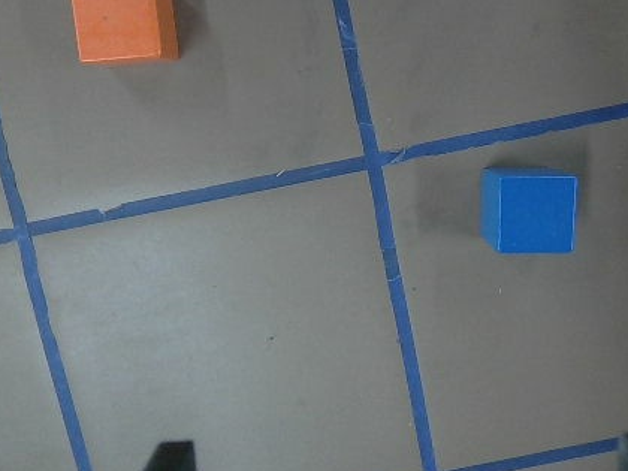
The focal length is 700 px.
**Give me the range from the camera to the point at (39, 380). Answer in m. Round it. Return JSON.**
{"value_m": 0.51}

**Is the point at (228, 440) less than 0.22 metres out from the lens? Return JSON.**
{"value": false}

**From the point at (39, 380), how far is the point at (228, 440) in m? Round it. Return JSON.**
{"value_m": 0.14}

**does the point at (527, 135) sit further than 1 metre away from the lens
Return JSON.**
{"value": false}

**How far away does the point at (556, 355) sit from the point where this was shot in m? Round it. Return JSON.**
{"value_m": 0.49}

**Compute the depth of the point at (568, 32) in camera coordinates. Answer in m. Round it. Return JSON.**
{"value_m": 0.45}

